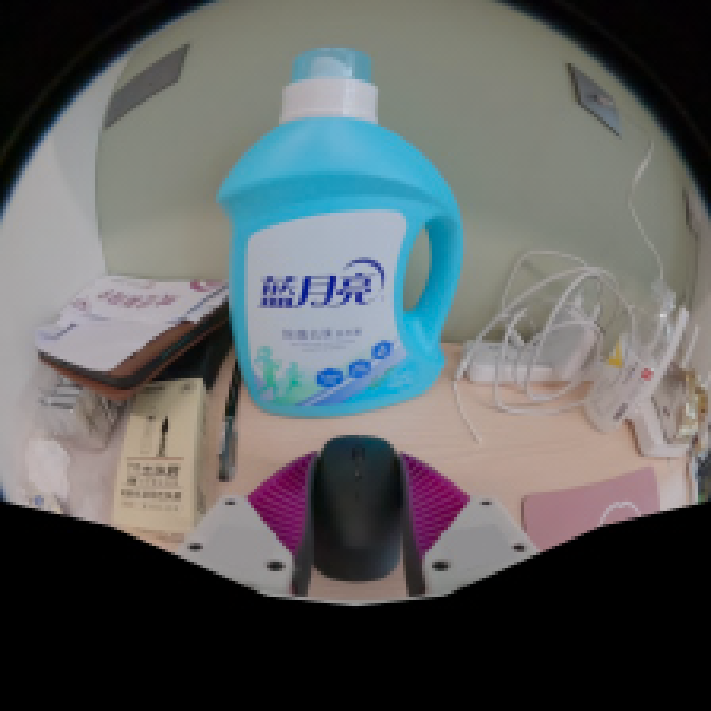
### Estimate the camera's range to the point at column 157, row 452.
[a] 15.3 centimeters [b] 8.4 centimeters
a

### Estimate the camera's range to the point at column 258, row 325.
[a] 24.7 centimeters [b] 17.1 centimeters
b

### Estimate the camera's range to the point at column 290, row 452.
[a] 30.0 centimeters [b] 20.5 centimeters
b

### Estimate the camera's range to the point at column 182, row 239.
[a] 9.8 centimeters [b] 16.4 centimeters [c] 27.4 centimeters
c

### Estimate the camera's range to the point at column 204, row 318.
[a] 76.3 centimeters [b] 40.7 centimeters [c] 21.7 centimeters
c

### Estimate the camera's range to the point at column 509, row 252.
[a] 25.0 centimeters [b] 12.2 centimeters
a

